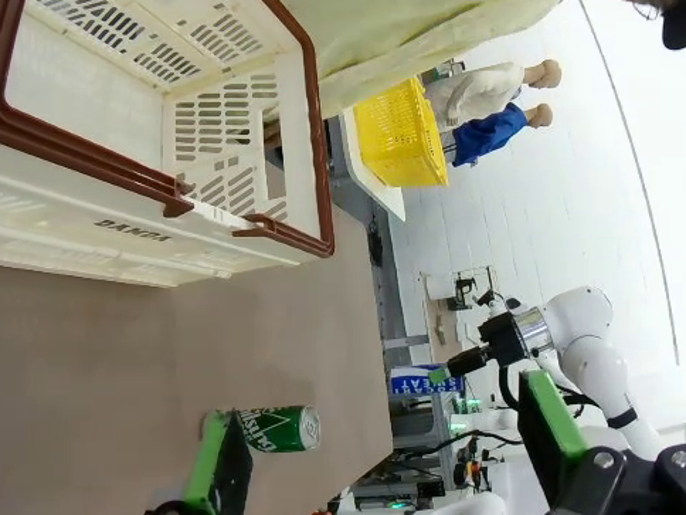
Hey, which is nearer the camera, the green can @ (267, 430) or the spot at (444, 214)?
The green can @ (267, 430) is the nearer one.
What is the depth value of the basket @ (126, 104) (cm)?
The depth is 53.3 centimeters.
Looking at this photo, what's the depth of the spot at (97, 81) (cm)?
Depth: 48.6 centimeters.
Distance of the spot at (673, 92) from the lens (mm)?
I'd say 3811 millimeters.
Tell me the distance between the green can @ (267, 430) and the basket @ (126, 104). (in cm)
Somewhere around 39.9 centimeters.
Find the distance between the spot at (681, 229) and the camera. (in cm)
The spot at (681, 229) sits about 370.0 centimeters away.
